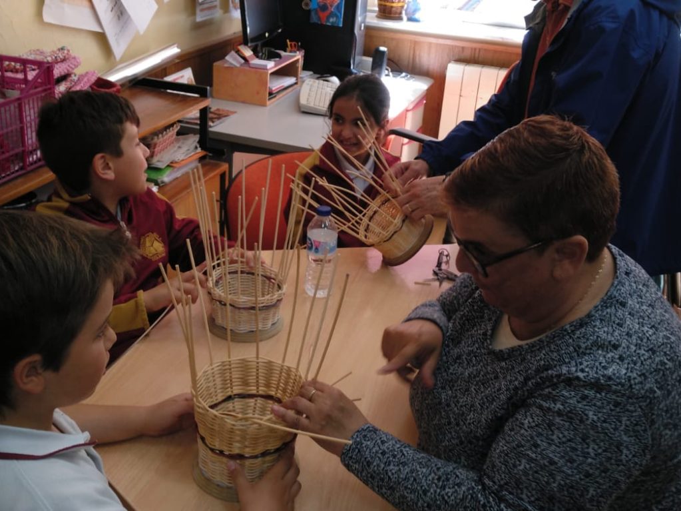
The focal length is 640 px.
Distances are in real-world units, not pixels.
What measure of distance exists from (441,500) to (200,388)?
42 centimetres

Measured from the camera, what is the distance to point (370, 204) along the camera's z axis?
171 cm

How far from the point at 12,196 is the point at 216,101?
1.63m

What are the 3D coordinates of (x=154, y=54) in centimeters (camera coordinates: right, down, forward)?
(-85, -92, 291)

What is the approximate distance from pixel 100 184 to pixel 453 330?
1.07 meters

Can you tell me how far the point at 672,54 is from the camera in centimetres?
164

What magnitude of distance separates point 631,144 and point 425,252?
0.61 metres

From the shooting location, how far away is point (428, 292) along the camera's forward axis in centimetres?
166

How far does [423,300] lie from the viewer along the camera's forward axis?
1626 millimetres

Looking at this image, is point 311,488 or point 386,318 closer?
point 311,488

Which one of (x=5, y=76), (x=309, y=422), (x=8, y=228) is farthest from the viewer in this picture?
(x=5, y=76)

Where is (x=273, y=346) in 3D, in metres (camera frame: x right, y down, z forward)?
(-0.15, 0.20, 1.39)

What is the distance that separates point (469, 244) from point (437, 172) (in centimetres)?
112

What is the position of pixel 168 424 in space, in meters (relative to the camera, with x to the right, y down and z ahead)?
(-0.30, 0.29, 1.10)

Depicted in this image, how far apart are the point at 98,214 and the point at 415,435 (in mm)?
1051

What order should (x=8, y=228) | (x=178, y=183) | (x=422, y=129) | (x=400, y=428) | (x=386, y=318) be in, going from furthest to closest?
(x=422, y=129) → (x=178, y=183) → (x=386, y=318) → (x=400, y=428) → (x=8, y=228)

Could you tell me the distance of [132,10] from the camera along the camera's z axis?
272cm

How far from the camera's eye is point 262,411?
1105 millimetres

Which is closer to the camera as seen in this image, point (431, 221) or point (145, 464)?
point (145, 464)

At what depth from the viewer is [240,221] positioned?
1.47 m

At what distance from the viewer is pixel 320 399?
1.01m

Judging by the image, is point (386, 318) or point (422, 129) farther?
point (422, 129)

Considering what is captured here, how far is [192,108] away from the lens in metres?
2.56
